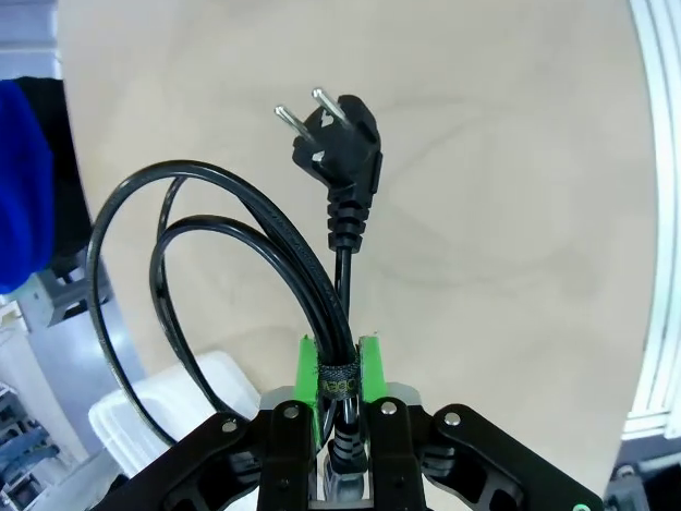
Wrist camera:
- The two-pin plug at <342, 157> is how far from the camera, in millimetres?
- ~144 mm
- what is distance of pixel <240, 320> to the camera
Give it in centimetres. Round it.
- ~41 cm
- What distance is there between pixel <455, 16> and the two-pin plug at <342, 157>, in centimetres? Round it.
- ~20 cm
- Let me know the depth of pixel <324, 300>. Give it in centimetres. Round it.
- ~13 cm
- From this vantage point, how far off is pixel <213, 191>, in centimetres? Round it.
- ~36 cm
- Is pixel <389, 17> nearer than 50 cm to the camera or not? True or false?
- true
